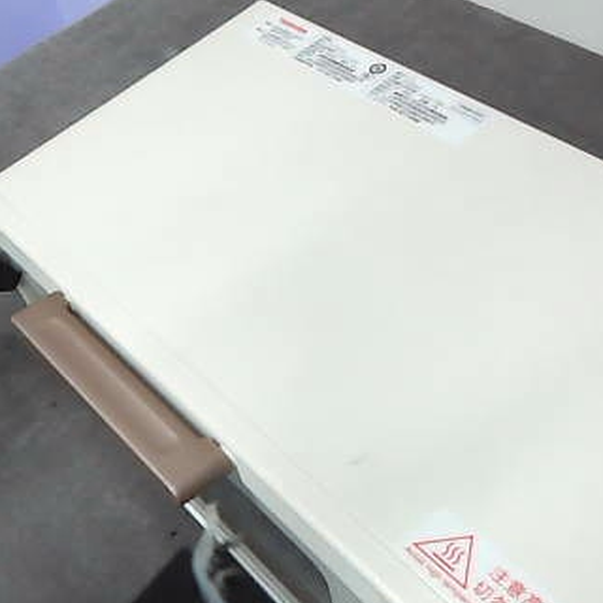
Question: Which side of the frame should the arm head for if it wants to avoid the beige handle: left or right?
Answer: right

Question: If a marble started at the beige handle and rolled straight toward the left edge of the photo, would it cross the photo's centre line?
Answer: no

